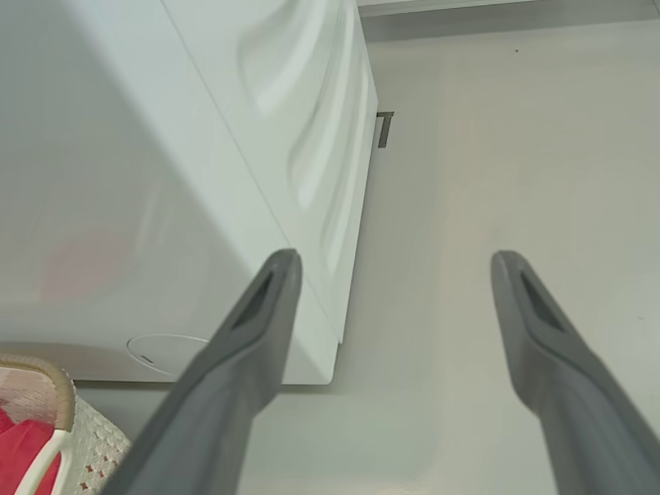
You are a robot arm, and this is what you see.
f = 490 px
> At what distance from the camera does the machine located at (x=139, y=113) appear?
Approx. 8.9 inches
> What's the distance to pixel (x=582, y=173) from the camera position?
Approx. 23.7 inches
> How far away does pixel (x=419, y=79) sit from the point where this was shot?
Approx. 31.6 inches
